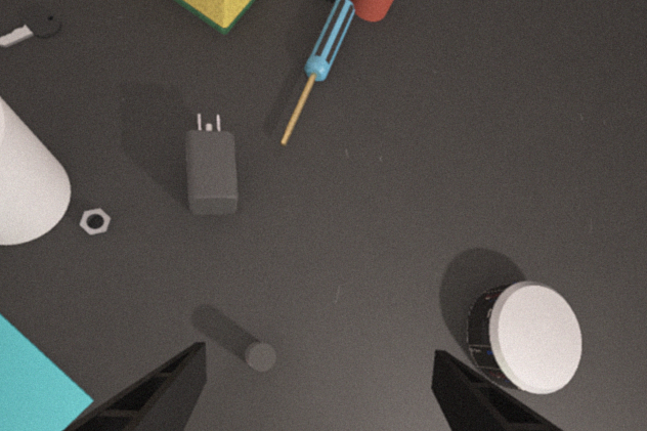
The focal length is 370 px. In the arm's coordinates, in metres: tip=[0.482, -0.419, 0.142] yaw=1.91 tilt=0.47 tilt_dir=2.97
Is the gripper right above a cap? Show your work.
Cap: pixel (260, 356)
Where the gripper would land: (263, 348)
Offset right in the image ~ -0.002 m
Offset up in the image ~ -0.006 m
Image right, in the arm's axes = (cos(yaw), sin(yaw)) = (cos(1.91), sin(1.91)) = (-0.333, 0.943)
Image up, in the arm's axes = (-sin(yaw), cos(yaw)) = (-0.943, -0.333)
Move = offset right * image right + offset up * image up = -0.002 * (-0.333, 0.943) + (-0.006) * (-0.943, -0.333) = (0.006, 0.000) m
New position = tip + move = (0.482, -0.419) + (0.006, 0.000) = (0.488, -0.419) m
Length of the move = sqrt(0.006**2 + 0.000**2) = 0.006 m
Lined up (within 0.02 m)? 0.006 < 0.02, so yes
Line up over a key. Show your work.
Key: pixel (34, 27)
Where the gripper would land: (263, 348)
Offset right in the image ~ -0.172 m
Offset up in the image ~ 0.215 m
Image right, in the arm's axes = (cos(yaw), sin(yaw)) = (cos(1.91), sin(1.91)) = (-0.333, 0.943)
Image up, in the arm's axes = (-sin(yaw), cos(yaw)) = (-0.943, -0.333)
Move = offset right * image right + offset up * image up = -0.172 * (-0.333, 0.943) + 0.215 * (-0.943, -0.333) = (-0.145, -0.234) m
New position = tip + move = (0.482, -0.419) + (-0.145, -0.234) = (0.337, -0.653) m
Length of the move = sqrt((-0.145)**2 + (-0.234)**2) = 0.275 m
Lined up already (within 0.02 m)? 0.275 >= 0.02, so no
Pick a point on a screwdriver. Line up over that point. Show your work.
Screwdriver: pixel (324, 53)
Where the gripper would land: (263, 348)
Offset right in the image ~ 0.035 m
Offset up in the image ~ 0.232 m
Image right, in the arm's axes = (cos(yaw), sin(yaw)) = (cos(1.91), sin(1.91)) = (-0.333, 0.943)
Image up, in the arm's axes = (-sin(yaw), cos(yaw)) = (-0.943, -0.333)
Move = offset right * image right + offset up * image up = 0.035 * (-0.333, 0.943) + 0.232 * (-0.943, -0.333) = (-0.230, -0.044) m
New position = tip + move = (0.482, -0.419) + (-0.230, -0.044) = (0.252, -0.463) m
Length of the move = sqrt((-0.230)**2 + (-0.044)**2) = 0.234 m
Lined up already (within 0.02 m)? 0.234 >= 0.02, so no
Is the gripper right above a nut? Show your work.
Nut: pixel (90, 217)
Where the gripper would land: (263, 348)
Offset right in the image ~ -0.117 m
Offset up in the image ~ 0.080 m
Image right, in the arm's axes = (cos(yaw), sin(yaw)) = (cos(1.91), sin(1.91)) = (-0.333, 0.943)
Image up, in the arm's axes = (-sin(yaw), cos(yaw)) = (-0.943, -0.333)
Move = offset right * image right + offset up * image up = -0.117 * (-0.333, 0.943) + 0.080 * (-0.943, -0.333) = (-0.036, -0.137) m
New position = tip + move = (0.482, -0.419) + (-0.036, -0.137) = (0.446, -0.556) m
Length of the move = sqrt((-0.036)**2 + (-0.137)**2) = 0.142 m
Lined up (within 0.02 m)? 0.142 >= 0.02, so no
